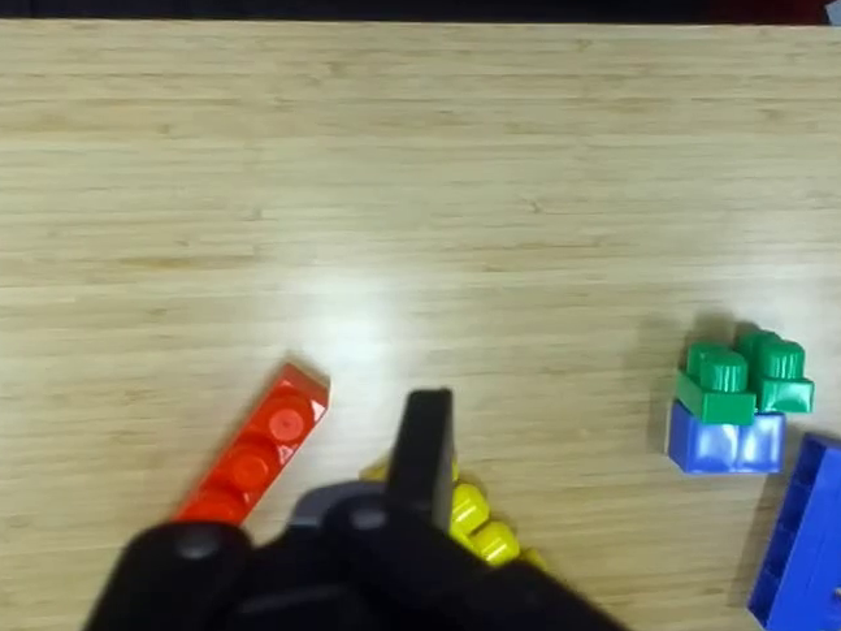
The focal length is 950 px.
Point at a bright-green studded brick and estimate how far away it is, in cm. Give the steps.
Location: (710, 390)
Opposite edges: (714, 423), (718, 347)
Span in the image = √((718 − 714)² + (423 − 347)²) = 76 px
Physical span ≈ 4.5 cm
Depth = focal length × physical span / span in the image = 950 × 4.5 / 76 = 56.2 cm
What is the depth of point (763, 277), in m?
0.60
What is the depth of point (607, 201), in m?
0.57
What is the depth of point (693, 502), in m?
0.62
